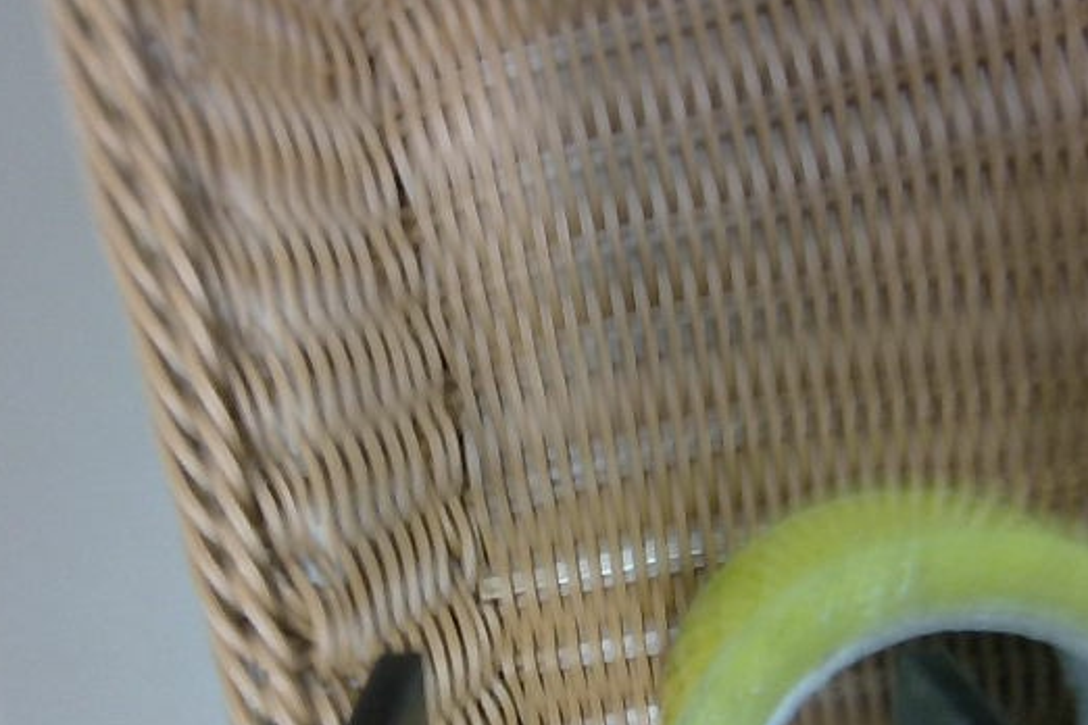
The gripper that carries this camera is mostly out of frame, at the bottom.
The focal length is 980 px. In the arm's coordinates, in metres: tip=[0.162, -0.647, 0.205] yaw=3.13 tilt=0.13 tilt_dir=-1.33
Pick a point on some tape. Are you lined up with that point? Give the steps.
Tape: pixel (924, 569)
Going straight down, the gripper lands at: (657, 588)
Offset right in the picture ≈ 0.048 m
Offset up in the picture ≈ 0.017 m
Picture right, in the arm's axes = (cos(yaw), sin(yaw)) = (cos(3.13), sin(3.13)) = (-1.000, 0.012)
Picture up, in the arm's axes = (-sin(yaw), cos(yaw)) = (-0.012, -1.000)
Move = offset right × picture right + offset up × picture up = 0.048 × (-1.000, 0.012) + 0.017 × (-0.012, -1.000) = (-0.048, -0.016) m
New position = tip + move = (0.162, -0.647) + (-0.048, -0.016) = (0.114, -0.663) m
Length of the move = √((-0.048)² + (-0.016)²) = 0.051 m
Lined up (within 0.02 m)? 0.051 ≥ 0.02, so no
